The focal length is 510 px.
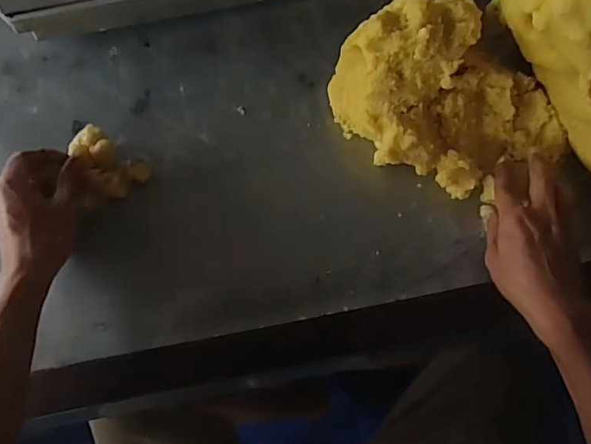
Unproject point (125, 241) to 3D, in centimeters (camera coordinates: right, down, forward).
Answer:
(-16.5, 1.8, 50.5)

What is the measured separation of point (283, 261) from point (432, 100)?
21.5cm

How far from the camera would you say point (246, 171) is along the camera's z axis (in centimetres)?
53.6

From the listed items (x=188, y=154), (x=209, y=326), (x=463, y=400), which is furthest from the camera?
(x=463, y=400)

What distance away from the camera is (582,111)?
455 mm

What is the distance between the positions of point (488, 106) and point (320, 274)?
0.244 m

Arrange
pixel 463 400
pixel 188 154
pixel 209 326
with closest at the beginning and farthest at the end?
pixel 209 326 < pixel 188 154 < pixel 463 400

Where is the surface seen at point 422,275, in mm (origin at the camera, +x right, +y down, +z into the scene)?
(120, 49, 484)

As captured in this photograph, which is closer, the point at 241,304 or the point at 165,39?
the point at 241,304

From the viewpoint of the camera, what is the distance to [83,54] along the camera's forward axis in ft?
1.897

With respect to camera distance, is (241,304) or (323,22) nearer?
(241,304)

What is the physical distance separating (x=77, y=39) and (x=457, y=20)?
16.23 inches

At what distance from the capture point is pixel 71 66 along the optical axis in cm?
57.5

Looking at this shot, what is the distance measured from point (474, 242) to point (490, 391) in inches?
7.68

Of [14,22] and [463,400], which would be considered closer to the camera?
[14,22]

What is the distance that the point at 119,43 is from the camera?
583 mm

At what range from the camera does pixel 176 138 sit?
544 millimetres

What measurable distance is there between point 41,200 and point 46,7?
0.211m

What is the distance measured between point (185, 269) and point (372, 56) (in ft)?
0.885

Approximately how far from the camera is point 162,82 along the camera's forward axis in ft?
1.878

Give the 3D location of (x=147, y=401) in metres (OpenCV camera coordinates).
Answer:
(-0.178, 0.216, 0.637)

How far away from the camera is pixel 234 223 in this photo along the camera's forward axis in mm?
518

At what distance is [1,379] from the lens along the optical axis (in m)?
0.386
